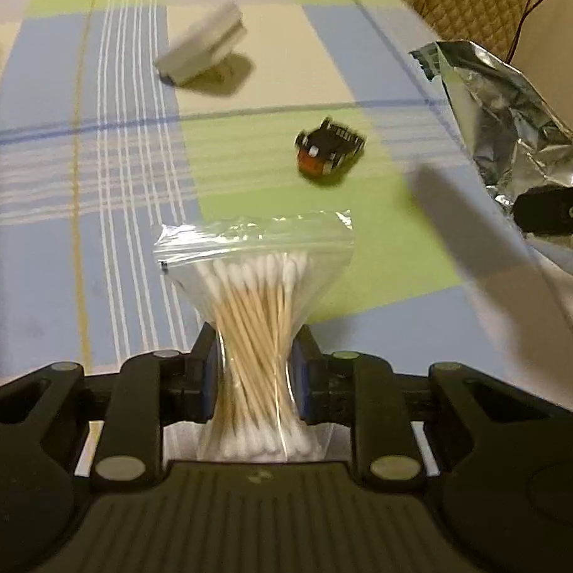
If you stood in front of the camera, facing it, which way, right or left, would you turn your head to look straight at the silver foil pouch?
A. left
B. right
=> A
Which direction, right or left, would you tug the silver foil pouch to get it nearer the middle of the image?
A. right
B. left
=> B
